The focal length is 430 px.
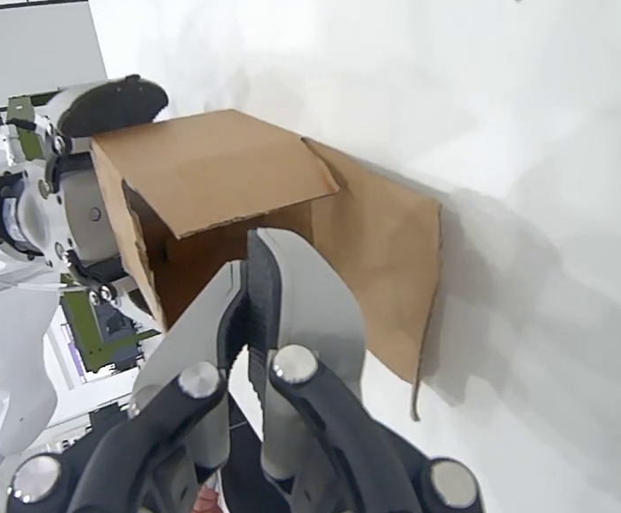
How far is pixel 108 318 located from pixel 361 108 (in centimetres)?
106.5

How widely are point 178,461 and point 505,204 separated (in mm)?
100

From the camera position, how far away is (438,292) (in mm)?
148

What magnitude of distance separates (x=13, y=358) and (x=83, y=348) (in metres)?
0.673

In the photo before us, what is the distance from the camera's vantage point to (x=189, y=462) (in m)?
0.078

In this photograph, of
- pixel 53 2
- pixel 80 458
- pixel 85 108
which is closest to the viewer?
pixel 80 458

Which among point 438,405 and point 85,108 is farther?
point 85,108

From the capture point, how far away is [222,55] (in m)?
0.236

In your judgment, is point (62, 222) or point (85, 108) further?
point (62, 222)

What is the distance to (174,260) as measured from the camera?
202mm

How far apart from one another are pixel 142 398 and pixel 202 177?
0.098 metres

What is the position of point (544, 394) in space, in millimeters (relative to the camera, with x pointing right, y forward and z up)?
(66, 124, -39)

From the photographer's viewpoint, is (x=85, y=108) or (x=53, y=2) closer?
(x=85, y=108)

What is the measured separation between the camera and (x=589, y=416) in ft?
0.372

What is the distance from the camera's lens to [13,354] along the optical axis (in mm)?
405

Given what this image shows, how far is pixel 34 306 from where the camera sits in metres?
0.386

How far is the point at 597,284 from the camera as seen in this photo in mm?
101

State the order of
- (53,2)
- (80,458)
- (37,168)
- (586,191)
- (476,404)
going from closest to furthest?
(80,458), (586,191), (476,404), (37,168), (53,2)

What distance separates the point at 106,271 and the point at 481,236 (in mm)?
209

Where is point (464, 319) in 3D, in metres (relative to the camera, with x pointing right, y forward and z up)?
(0.049, 0.142, -0.020)

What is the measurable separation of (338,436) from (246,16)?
0.656ft

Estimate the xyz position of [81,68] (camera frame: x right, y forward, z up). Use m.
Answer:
(-0.775, 1.323, 0.642)

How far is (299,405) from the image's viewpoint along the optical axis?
0.079m
